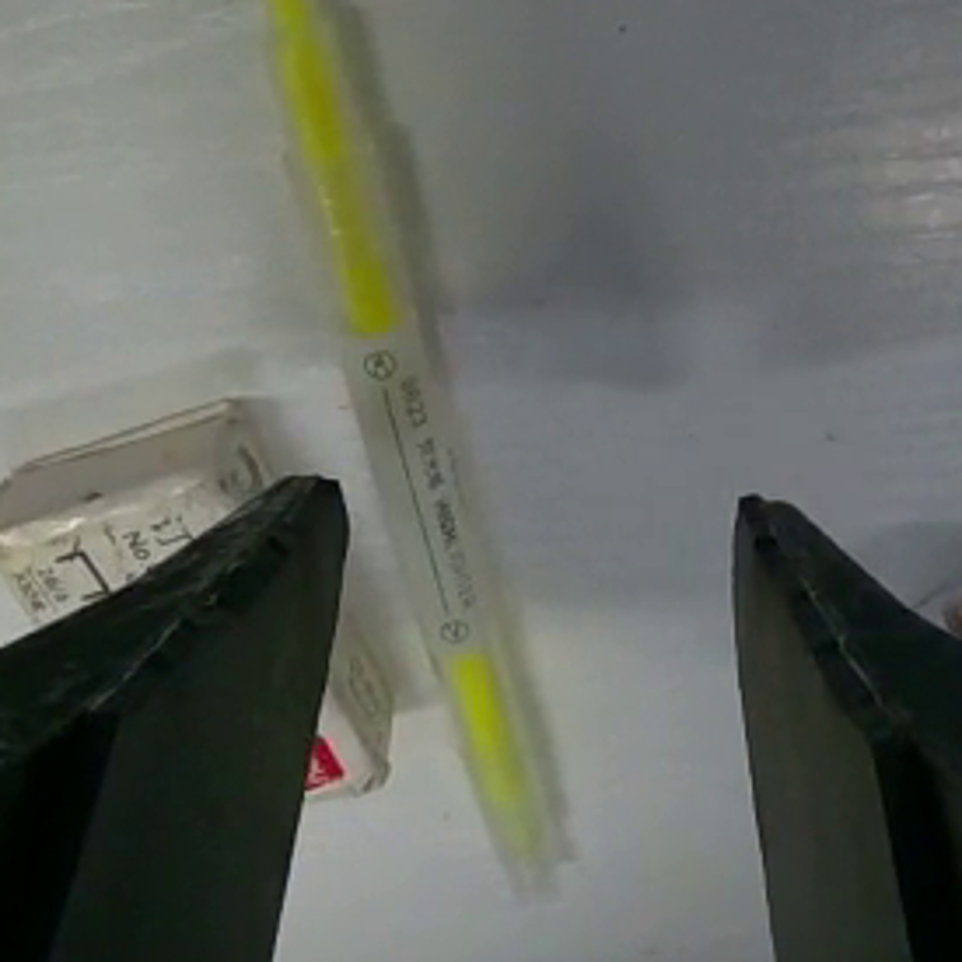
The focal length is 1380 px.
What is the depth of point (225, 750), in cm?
10.6
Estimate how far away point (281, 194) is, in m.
0.153
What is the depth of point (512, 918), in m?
0.216
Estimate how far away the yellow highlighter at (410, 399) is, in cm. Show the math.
Real span ≈ 1.2 cm
Opposite edges: (355, 415), (446, 389)
Span in pixels = √((446 - 355)² + (415 - 389)²) = 95 px
Distance = focal length · real span / span in pixels = 1380 · 1.2 / 95 = 17.4 cm
